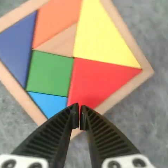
Less than 30 centimeters from the camera: is that where the point at (84, 29) is? Answer: yep
Which object, the point at (153, 129) or the point at (25, 102), has more distance to the camera? Answer: point at (153, 129)
Where along the depth axis is the yellow triangle near (98, 38), counting from the camera, in centimeters? Answer: 15.1
Relative to the camera, is the square wooden tray near (146, 72) nearer than the point at (49, 127)? Answer: nope
What's the depth of the point at (156, 96) in this frame, in centimeters? Answer: 17.4
which one closer to camera, the point at (104, 122) or the point at (20, 112)? Answer: point at (104, 122)
Estimate the distance that separates the square wooden tray near (146, 72) and the yellow triangle near (98, 38). Report lengths in centimeters. Answer: 6.1
